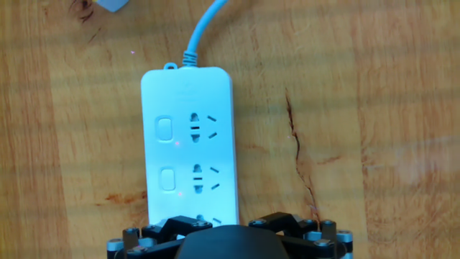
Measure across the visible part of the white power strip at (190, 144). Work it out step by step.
Real size ≈ 7.4 cm
Opposite edges: (144, 147), (233, 142)
Apparent size = √((233 − 144)² + (147 − 142)²) = 89 px
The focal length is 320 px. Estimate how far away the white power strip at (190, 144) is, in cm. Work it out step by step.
Depth = focal length × real size / apparent size = 320 × 7.4 / 89 = 26.6 cm
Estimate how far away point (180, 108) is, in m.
0.27
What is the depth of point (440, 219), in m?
0.28
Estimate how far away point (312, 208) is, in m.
0.29
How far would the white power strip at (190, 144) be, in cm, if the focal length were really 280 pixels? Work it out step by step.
Depth = focal length × real size / apparent size = 280 × 7.4 / 89 = 23.3 cm
